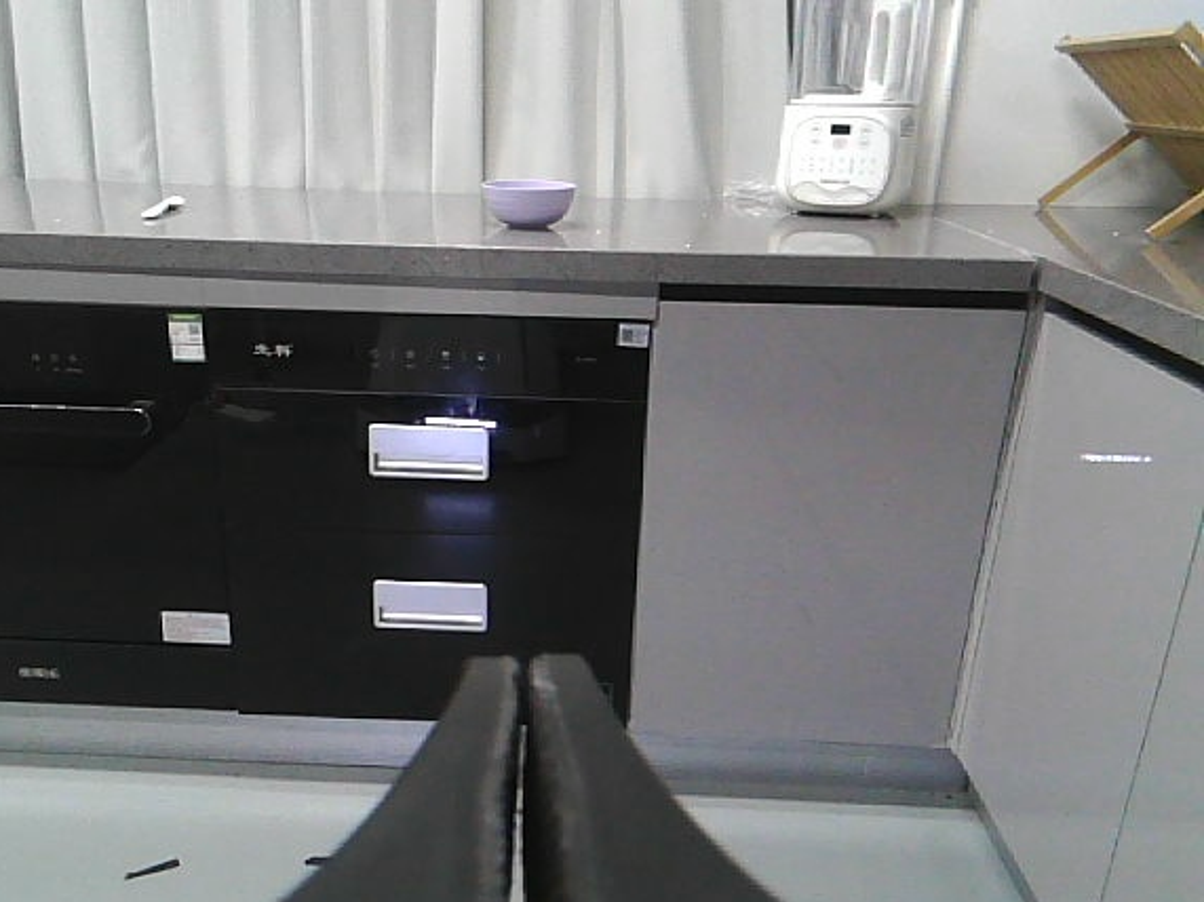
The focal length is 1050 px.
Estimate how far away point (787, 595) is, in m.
1.458
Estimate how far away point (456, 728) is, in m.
0.102
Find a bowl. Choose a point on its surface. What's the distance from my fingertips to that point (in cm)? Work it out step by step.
Where the fingertips would meet: pixel (528, 737), depth: about 12.0 cm
Bowl: pixel (517, 201), depth: about 140.9 cm
Ahead = object depth - fingertip depth = 140.9 - 12.0 = 128.9 cm
Right of the fingertips: about -1.4 cm
Down from the fingertips: about -39.9 cm
Straight-line distance = sqrt(ahead^2 + right^2 + down^2) = sqrt(128.9^2 + (-1.4)^2 + (-39.9)^2) = 134.9 cm
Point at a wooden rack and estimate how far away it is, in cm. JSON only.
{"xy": [1150, 72], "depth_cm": 146.7}
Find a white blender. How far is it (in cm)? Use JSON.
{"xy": [859, 51], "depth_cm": 163.3}
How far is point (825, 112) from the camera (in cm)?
157.2
